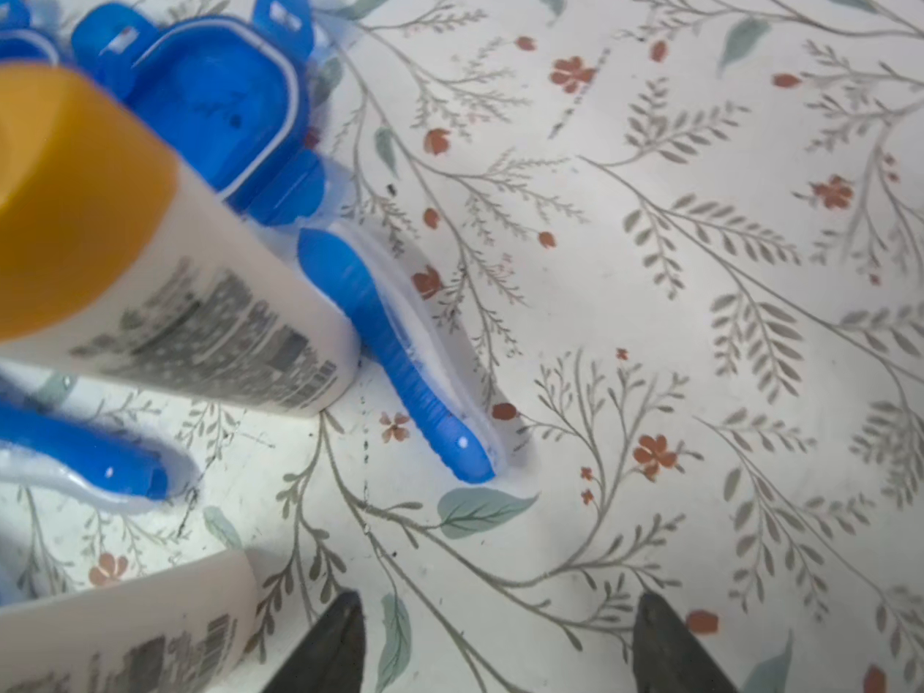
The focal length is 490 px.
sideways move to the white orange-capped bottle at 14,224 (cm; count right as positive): -6
